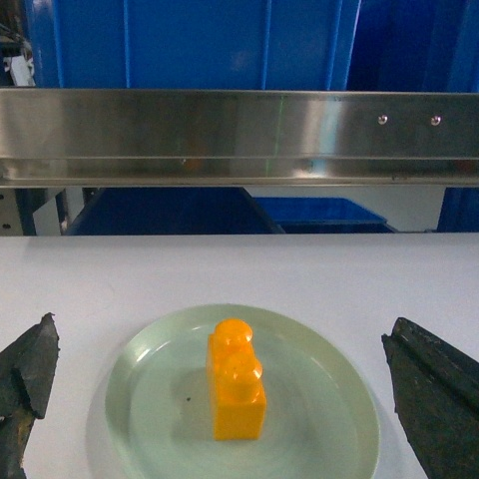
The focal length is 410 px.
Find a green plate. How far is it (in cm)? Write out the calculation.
Location: (325, 439)
Edges: (106, 391), (366, 391)
Size in the image = 366 - 106 = 260 px
True size: about 18.1 cm
Depth = focal length * true size / size in the image = 410 * 18.1 / 260 = 28.5 cm
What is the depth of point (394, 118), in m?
0.427
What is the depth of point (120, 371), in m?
0.302
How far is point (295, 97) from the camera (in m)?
0.403
